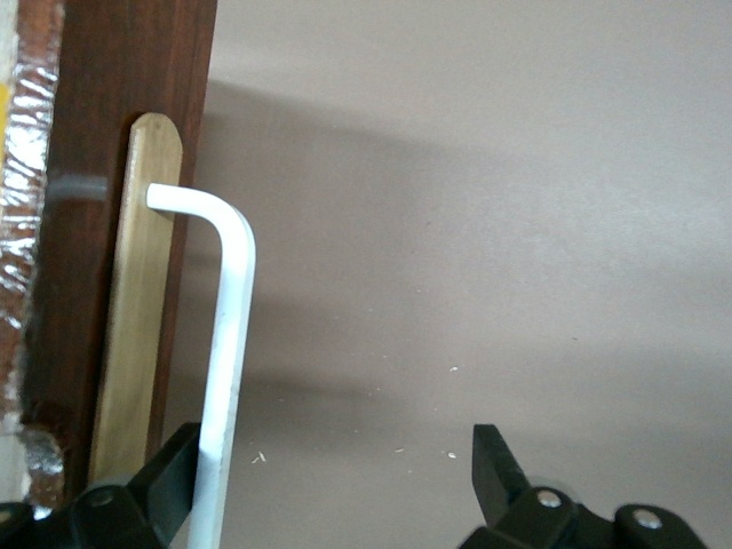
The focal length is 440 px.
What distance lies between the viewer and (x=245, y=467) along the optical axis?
281mm

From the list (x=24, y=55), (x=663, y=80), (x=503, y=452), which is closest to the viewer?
(x=24, y=55)

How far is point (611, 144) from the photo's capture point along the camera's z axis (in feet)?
0.876

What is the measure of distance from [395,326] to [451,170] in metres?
0.102

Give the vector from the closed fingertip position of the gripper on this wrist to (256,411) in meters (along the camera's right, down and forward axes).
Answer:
(-0.061, 0.021, 0.116)

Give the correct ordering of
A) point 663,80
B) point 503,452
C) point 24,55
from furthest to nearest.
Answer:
1. point 663,80
2. point 503,452
3. point 24,55

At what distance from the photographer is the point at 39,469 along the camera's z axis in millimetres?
114

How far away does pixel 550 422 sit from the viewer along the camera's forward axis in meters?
0.272

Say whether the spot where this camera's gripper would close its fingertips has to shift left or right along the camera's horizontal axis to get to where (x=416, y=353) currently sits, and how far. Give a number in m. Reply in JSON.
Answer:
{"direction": "right", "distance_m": 0.040}

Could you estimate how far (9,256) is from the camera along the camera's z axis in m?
0.101

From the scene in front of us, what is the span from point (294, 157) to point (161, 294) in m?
0.154

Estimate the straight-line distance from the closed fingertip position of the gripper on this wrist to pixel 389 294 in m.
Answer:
0.125

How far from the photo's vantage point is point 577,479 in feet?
0.893

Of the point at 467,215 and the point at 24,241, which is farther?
the point at 467,215

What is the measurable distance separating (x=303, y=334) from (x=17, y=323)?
183 millimetres

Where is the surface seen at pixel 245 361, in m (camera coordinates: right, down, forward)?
(-0.079, 0.052, 0.280)

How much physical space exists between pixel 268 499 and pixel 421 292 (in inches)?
6.46

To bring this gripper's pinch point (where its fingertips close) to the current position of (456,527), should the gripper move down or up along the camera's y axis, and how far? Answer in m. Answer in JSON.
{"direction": "down", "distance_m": 0.094}

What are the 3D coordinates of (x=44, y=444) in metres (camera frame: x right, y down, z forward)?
(-0.083, 0.042, 0.112)

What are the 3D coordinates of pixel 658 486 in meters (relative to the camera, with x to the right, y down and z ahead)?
(0.177, 0.127, 0.270)

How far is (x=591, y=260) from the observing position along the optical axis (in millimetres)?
269

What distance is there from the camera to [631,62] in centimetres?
26.5

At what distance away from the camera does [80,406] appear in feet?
0.397

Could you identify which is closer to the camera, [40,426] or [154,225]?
[40,426]

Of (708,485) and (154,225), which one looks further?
(708,485)

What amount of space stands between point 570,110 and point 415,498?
25.8cm

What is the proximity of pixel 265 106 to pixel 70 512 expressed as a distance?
23.8 cm
